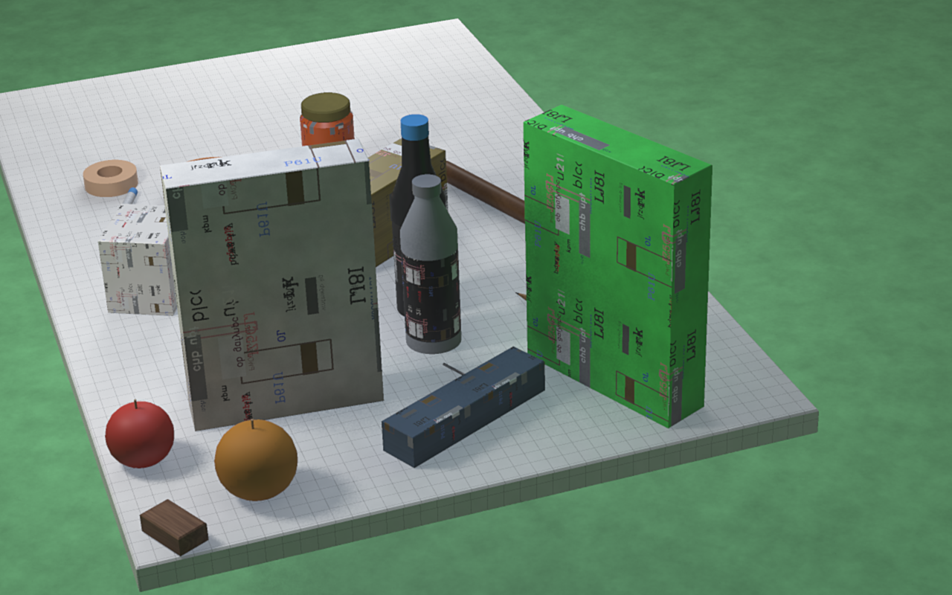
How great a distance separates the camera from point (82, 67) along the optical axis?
4.381 m

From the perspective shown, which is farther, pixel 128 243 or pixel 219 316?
pixel 128 243

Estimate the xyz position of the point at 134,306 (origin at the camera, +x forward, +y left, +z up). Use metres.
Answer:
(2.240, 0.383, -0.010)

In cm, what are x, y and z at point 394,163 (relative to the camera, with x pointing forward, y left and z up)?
(234.0, 9.5, 15.7)

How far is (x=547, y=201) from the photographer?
2.024 m

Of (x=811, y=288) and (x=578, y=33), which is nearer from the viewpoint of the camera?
(x=811, y=288)

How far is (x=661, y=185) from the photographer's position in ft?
6.203

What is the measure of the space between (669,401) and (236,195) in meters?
0.477

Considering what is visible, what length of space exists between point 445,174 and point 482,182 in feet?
0.254

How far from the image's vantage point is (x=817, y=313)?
339.3 centimetres

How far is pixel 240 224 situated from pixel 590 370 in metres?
0.402

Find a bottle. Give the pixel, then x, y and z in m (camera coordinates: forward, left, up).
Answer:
(430,271), at (2.102, 0.048, 0.027)

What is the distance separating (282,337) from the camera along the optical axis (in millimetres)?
2010

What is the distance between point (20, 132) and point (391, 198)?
2.384ft

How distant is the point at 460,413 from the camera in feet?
6.542

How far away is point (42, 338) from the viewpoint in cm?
339.5

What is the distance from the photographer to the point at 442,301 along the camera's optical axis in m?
2.124

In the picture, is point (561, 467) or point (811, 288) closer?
point (561, 467)
